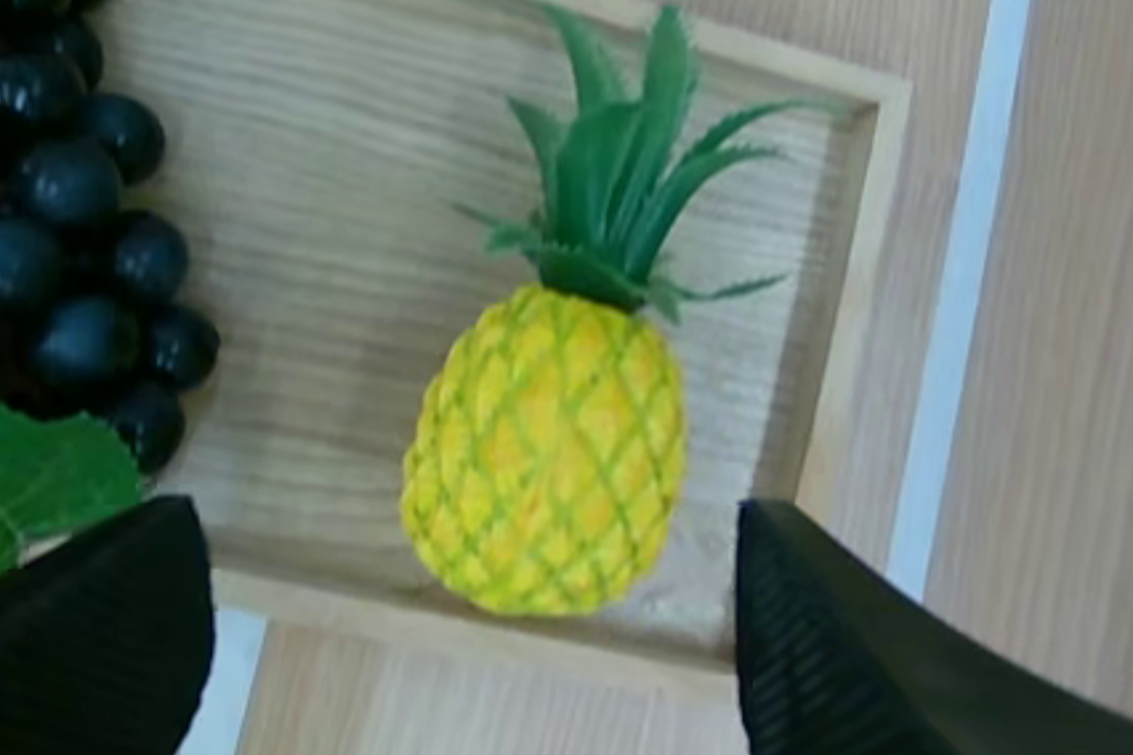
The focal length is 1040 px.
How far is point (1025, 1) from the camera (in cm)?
29.4
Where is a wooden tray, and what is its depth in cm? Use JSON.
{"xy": [331, 57], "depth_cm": 25.3}
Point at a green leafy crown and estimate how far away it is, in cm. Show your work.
Location: (615, 190)
Edges: (599, 299), (695, 66)
Size in pixels = √((695 − 599)² + (299 − 66)²) = 252 px
Actual size ≈ 5.1 cm
Depth = focal length × actual size ÷ size in pixels = 1040 × 5.1 ÷ 252 = 21.0 cm
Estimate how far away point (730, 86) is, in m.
0.266
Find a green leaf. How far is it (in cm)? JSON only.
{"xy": [597, 78], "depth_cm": 21.2}
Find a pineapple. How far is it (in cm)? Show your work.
Location: (543, 461)
Edges: (473, 600), (694, 67)
Size in pixels = √((694 − 473)² + (600 − 67)²) = 577 px
Actual size ≈ 11.3 cm
Depth = focal length × actual size ÷ size in pixels = 1040 × 11.3 ÷ 577 = 20.4 cm
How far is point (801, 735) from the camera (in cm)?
9.1
